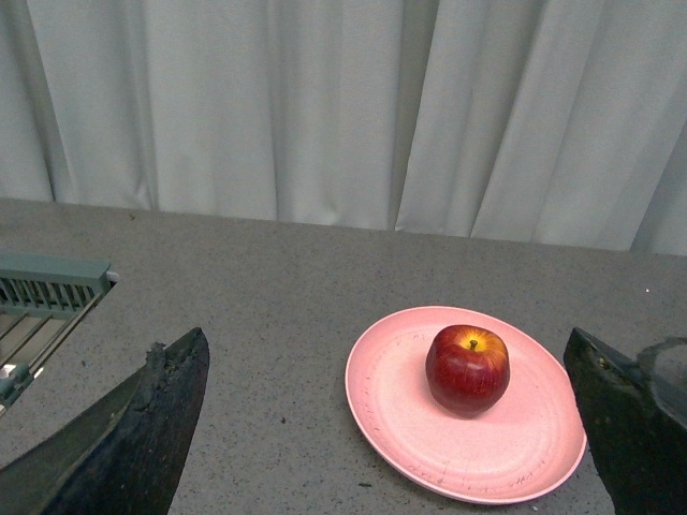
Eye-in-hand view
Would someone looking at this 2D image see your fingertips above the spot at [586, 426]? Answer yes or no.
yes
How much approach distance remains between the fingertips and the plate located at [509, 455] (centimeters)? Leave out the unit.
16
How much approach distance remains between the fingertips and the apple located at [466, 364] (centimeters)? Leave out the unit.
20
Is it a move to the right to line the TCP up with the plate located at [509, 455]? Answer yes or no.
yes
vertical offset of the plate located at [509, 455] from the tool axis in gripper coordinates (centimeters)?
27 down
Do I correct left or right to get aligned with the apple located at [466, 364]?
right
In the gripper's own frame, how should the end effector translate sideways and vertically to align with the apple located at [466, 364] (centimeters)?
10 right; 20 down
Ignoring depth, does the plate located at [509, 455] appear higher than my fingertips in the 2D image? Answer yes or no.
no
